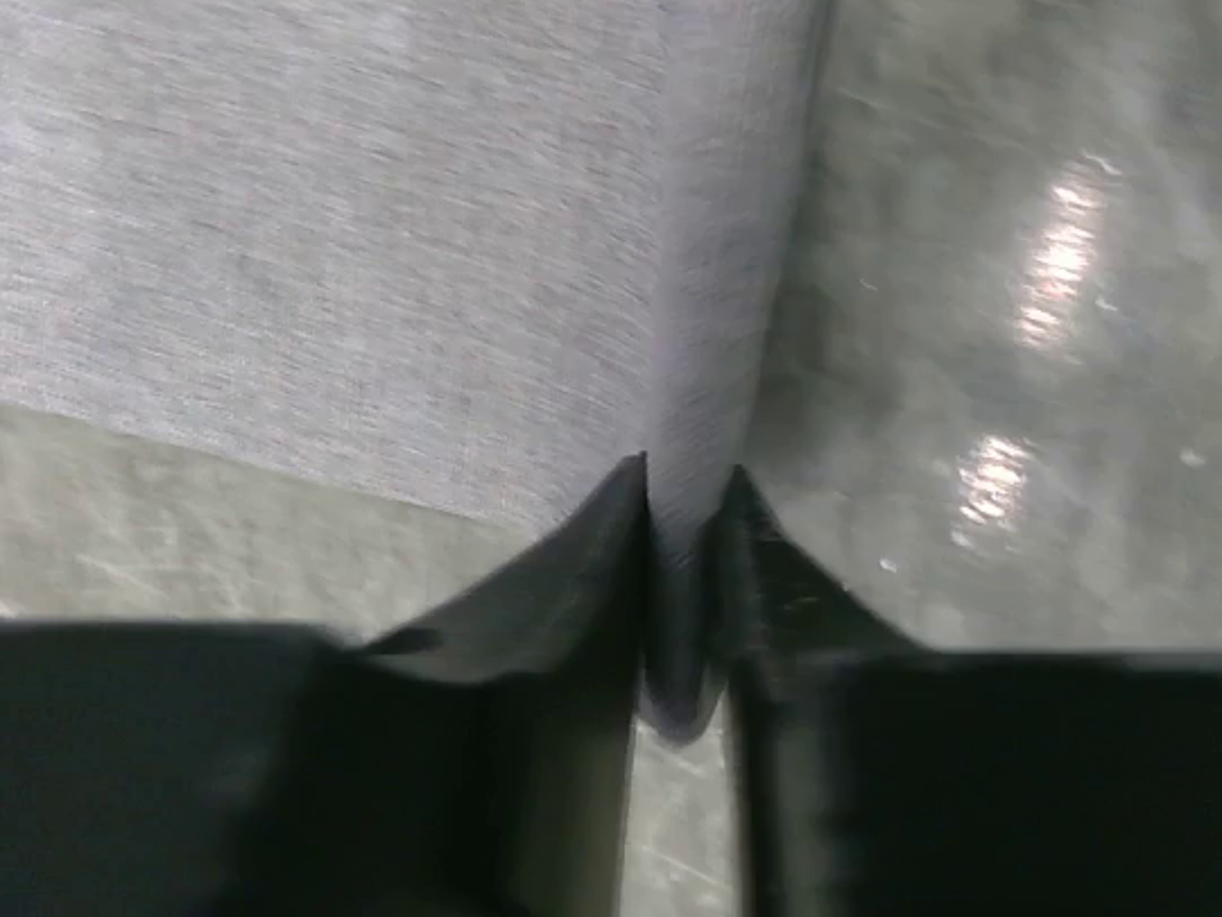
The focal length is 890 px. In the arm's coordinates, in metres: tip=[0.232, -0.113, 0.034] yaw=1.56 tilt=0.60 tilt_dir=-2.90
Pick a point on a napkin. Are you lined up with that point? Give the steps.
Napkin: at (408, 170)
Where the gripper would land if it went straight down: (708, 441)
Gap right in the image ≈ -0.058 m
Gap up in the image ≈ 0.049 m
Image right, in the arm's axes = (cos(yaw), sin(yaw)) = (cos(1.56), sin(1.56)) = (0.011, 1.000)
Image up, in the arm's axes = (-sin(yaw), cos(yaw)) = (-1.000, 0.011)
Move = gap right × image right + gap up × image up = -0.058 × (0.011, 1.000) + 0.049 × (-1.000, 0.011) = (-0.050, -0.057) m
New position = tip + move = (0.232, -0.113) + (-0.050, -0.057) = (0.182, -0.170) m
Length of the move = √((-0.050)² + (-0.057)²) = 0.076 m
Lined up (within 0.02 m)? 0.076 ≥ 0.02, so no
